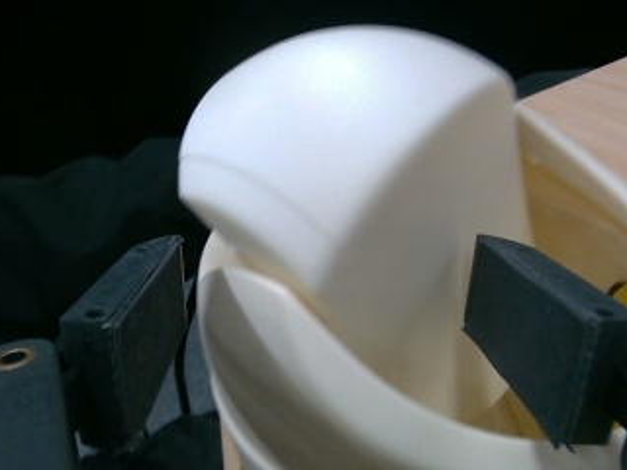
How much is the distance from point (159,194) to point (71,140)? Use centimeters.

Approximately 74.6 centimeters.

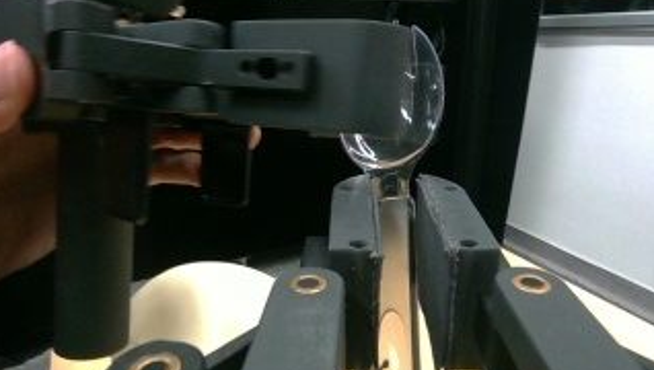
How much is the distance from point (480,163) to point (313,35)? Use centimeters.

Approximately 163.0 centimeters.

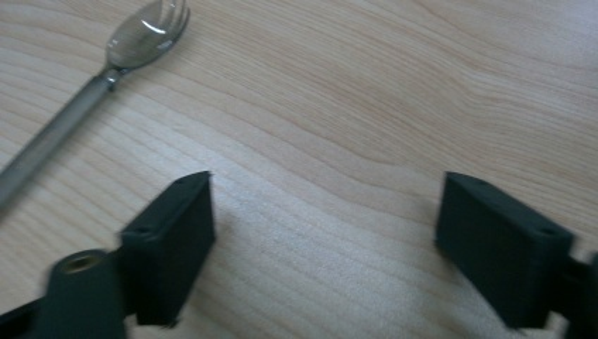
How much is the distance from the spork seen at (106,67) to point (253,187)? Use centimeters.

Approximately 8.6 centimeters.

